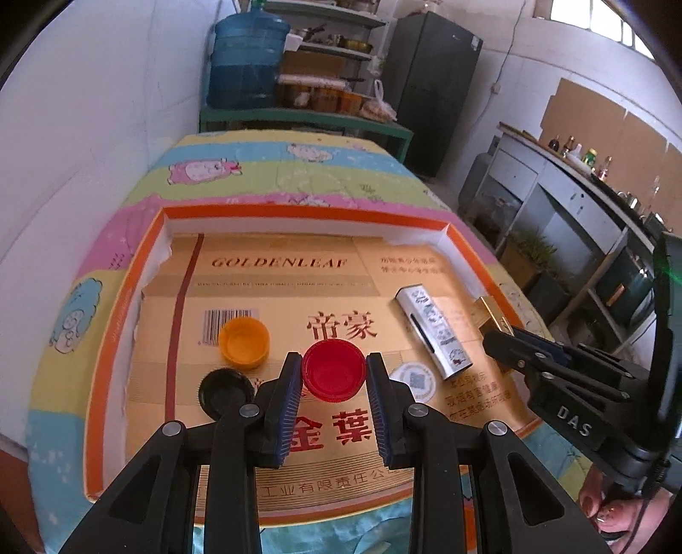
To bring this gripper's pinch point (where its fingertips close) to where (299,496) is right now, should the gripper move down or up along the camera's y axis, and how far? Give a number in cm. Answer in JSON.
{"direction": "down", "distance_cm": 6.9}

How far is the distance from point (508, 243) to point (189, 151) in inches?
54.54

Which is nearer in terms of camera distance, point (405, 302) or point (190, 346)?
point (190, 346)

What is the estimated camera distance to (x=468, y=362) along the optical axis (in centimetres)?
16.9

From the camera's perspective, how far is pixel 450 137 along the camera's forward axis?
1823mm

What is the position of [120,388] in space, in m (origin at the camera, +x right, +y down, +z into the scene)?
(-0.125, 0.056, 0.107)

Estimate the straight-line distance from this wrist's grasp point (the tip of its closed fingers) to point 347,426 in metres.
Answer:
0.04

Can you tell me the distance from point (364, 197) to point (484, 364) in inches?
10.29

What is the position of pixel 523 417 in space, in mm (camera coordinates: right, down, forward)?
(152, 102, 155)

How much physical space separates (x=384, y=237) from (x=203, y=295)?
7.37 inches

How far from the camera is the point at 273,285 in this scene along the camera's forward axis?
19.2 centimetres

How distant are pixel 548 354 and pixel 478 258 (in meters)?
0.14

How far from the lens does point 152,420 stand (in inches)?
4.23

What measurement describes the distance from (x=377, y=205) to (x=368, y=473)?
0.31 metres

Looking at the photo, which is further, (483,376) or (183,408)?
(483,376)

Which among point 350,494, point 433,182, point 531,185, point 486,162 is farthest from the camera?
point 433,182

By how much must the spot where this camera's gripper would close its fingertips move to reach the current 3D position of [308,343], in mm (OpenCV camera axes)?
(-17, -2, 34)

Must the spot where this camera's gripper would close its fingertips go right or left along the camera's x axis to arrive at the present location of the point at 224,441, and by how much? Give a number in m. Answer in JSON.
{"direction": "left", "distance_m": 0.032}

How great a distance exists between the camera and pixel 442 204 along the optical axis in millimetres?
408

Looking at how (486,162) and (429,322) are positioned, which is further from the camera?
(486,162)

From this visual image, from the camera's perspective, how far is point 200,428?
7.2 cm

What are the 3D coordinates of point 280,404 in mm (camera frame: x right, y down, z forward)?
(-19, 38, 83)

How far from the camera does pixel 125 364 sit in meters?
0.12

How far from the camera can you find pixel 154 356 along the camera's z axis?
0.428ft

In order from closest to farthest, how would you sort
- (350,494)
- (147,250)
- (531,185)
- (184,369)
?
(350,494), (184,369), (147,250), (531,185)

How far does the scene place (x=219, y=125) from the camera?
30.13 inches

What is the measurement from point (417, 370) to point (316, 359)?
0.07 metres
